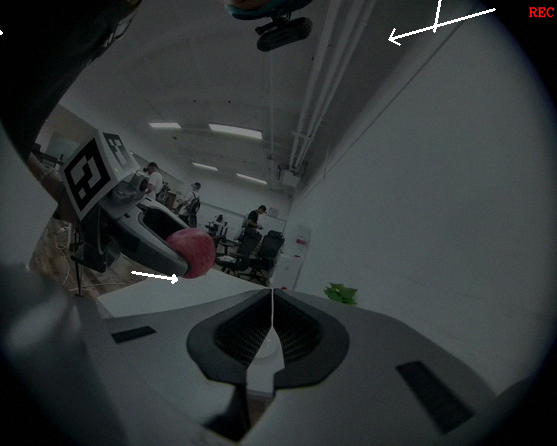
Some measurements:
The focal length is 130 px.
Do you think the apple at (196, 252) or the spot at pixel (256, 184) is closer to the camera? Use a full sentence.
Looking at the apple at (196, 252) and the spot at pixel (256, 184), the camera sits closer to the apple at (196, 252).
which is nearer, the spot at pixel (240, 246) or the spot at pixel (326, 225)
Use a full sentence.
When the spot at pixel (240, 246) and the spot at pixel (326, 225) are compared by distance to the camera, the closer is the spot at pixel (326, 225).
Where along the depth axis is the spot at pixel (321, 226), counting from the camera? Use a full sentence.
Measured from the camera, the spot at pixel (321, 226) is 1.41 meters away.
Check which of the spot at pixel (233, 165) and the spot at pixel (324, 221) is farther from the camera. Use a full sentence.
As for the spot at pixel (233, 165) and the spot at pixel (324, 221), the farther away is the spot at pixel (233, 165).
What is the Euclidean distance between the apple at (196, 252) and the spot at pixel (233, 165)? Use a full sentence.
The distance separating the apple at (196, 252) and the spot at pixel (233, 165) is roughly 4.94 meters.
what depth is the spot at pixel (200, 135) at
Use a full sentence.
The distance between the lens and the spot at pixel (200, 135) is 3.10 meters.
